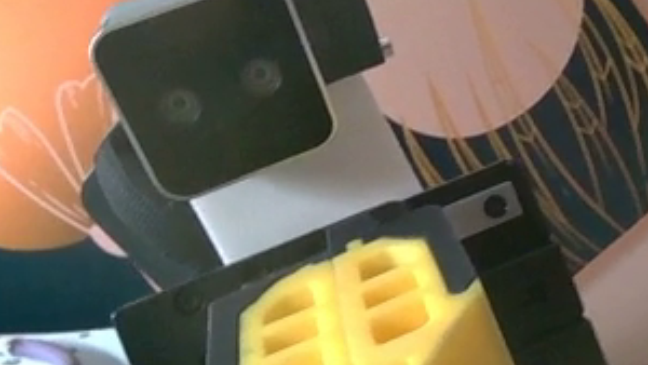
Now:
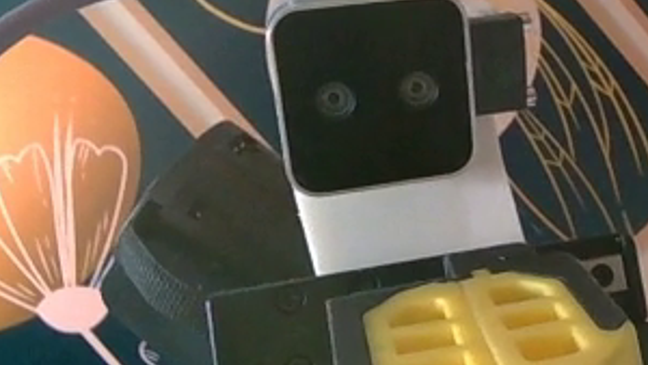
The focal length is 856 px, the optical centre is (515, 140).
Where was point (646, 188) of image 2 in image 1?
out of view
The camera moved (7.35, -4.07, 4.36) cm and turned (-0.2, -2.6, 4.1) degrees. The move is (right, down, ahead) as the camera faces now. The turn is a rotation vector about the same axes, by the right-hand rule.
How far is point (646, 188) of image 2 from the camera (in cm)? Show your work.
Match in image 1: out of view, so can't triangulate
Depth ≈ 83.8 cm
